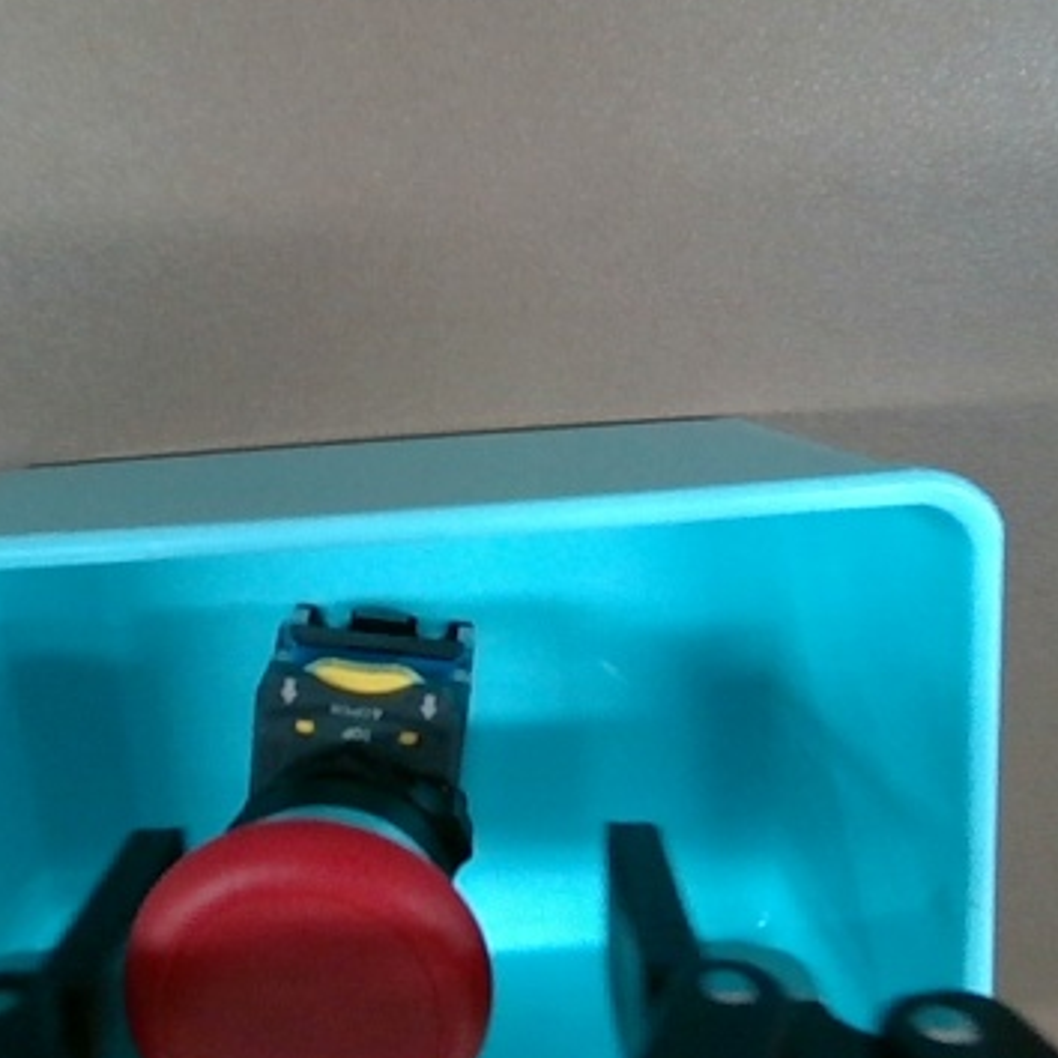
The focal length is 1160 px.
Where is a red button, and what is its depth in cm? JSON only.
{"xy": [312, 978], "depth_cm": 11.5}
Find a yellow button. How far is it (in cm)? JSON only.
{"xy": [372, 679], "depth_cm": 15.2}
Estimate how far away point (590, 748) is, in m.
0.193
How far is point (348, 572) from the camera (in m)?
0.188
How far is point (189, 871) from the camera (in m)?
0.116
